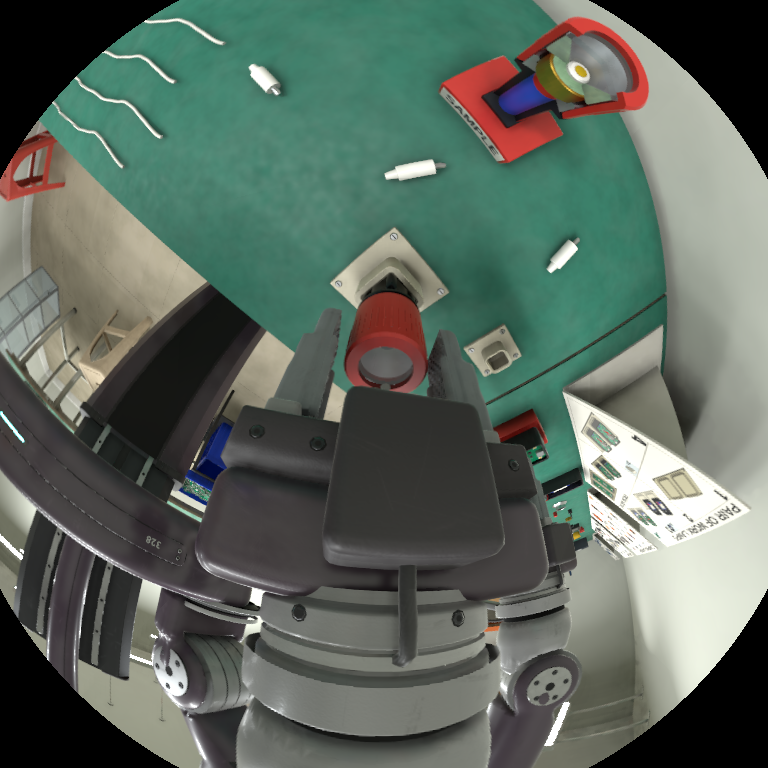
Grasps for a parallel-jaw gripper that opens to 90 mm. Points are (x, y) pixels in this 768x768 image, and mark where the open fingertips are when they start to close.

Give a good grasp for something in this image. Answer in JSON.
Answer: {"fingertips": [[408, 150], [421, 190]]}

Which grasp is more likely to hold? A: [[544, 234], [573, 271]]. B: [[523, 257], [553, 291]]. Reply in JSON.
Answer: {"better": "A", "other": "misses"}

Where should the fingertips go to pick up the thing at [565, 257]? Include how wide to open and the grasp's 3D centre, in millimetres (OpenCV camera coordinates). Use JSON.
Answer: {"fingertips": [[551, 240], [569, 263]], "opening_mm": 32, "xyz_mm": [161, -120, 180]}

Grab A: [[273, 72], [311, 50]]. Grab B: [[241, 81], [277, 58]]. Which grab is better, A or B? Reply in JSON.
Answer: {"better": "B", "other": "finger_hits_object"}

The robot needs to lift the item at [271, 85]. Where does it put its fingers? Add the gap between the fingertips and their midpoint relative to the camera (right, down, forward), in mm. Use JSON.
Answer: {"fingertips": [[250, 93], [286, 68]], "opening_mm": 35, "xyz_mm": [-89, -234, 87]}

